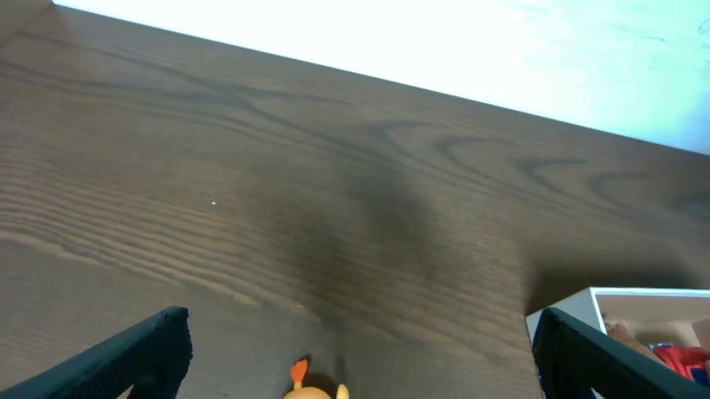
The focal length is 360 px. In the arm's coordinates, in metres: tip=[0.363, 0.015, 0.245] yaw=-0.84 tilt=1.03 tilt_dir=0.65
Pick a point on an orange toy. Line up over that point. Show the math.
Orange toy: at (300, 372)
Spot straight below the gripper: (321, 396)
Error right in the picture ~ -0.019 m
Error up in the picture ~ 0.018 m
Picture right, in the arm's axes = (cos(yaw), sin(yaw)) = (cos(-0.84), sin(-0.84)) = (0.667, -0.745)
Picture up, in the arm's axes = (-sin(yaw), cos(yaw)) = (0.745, 0.667)
Move = error right * picture right + error up * picture up = -0.019 * (0.667, -0.745) + 0.018 * (0.745, 0.667) = (0.001, 0.026) m
Target = tip + move = (0.363, 0.015) + (0.001, 0.026) = (0.364, 0.041) m
Distance to move = sqrt(0.001**2 + 0.026**2) = 0.026 m
Lined up before the move (within 0.02 m)? 0.026 >= 0.02, so no
